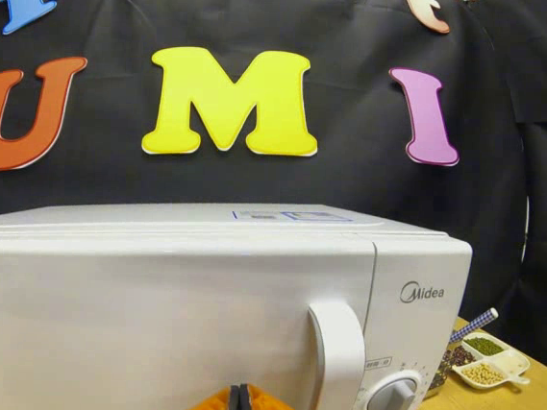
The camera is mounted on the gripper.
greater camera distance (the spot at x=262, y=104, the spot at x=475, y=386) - the spot at x=262, y=104
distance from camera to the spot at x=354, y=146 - 66.1 cm
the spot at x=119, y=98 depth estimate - 54.5 cm
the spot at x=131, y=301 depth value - 12.0 cm
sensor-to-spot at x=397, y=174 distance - 68.4 cm
